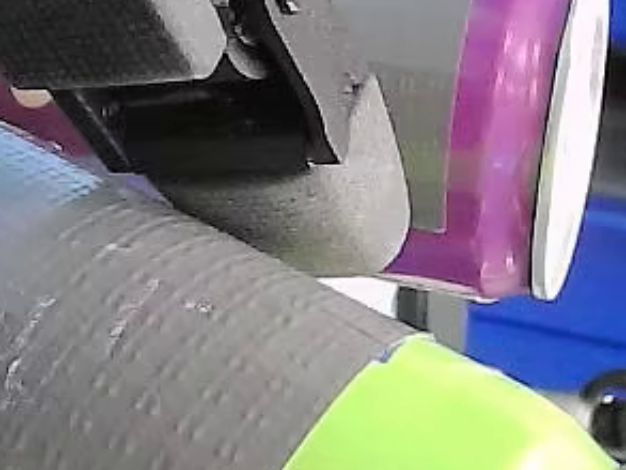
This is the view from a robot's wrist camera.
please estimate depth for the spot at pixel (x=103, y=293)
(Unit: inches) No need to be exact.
I'd say 6 inches.
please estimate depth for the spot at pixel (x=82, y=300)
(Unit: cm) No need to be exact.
Somewhere near 15 centimetres.
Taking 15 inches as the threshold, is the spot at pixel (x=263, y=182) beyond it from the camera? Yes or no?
No
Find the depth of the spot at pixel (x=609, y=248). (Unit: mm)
3181 millimetres from the camera.
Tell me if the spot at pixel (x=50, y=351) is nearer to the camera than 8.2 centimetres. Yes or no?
No
